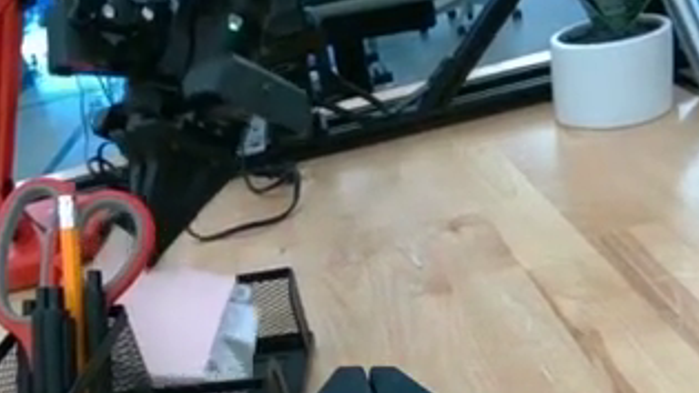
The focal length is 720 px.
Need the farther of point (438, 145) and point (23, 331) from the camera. point (438, 145)
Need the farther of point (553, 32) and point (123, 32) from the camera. point (553, 32)
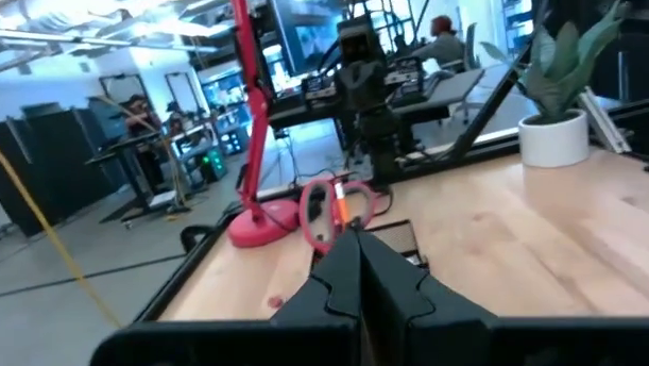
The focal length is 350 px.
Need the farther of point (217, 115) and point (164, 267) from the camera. point (217, 115)
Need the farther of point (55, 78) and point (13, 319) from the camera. point (55, 78)
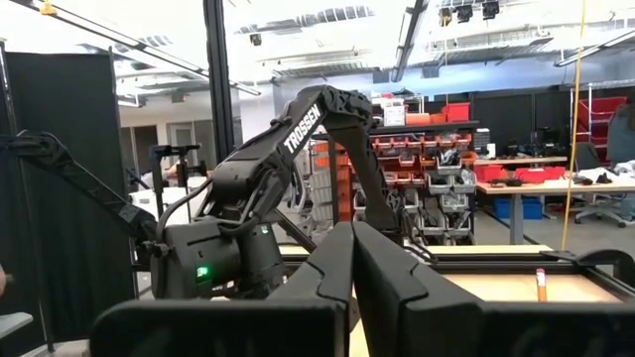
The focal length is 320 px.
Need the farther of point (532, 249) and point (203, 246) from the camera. point (532, 249)
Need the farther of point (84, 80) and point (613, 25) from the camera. point (613, 25)
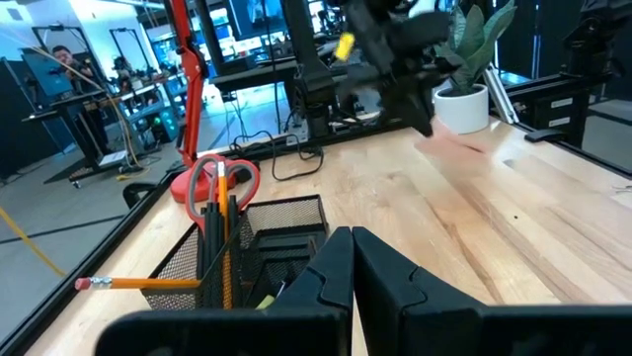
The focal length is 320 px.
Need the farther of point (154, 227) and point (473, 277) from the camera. point (154, 227)
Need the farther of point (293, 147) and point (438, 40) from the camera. point (293, 147)
